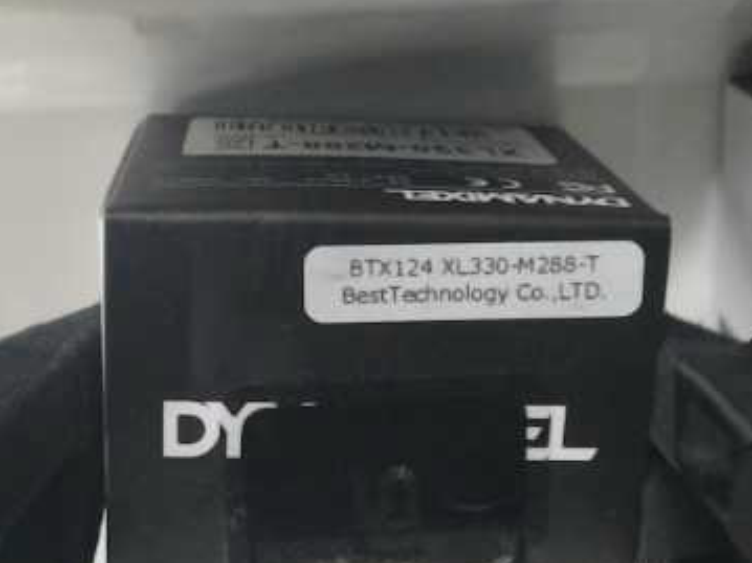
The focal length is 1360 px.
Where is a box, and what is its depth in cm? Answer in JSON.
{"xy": [384, 356], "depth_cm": 14.2}
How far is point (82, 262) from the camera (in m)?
0.19
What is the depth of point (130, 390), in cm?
14.1
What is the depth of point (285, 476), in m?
0.14
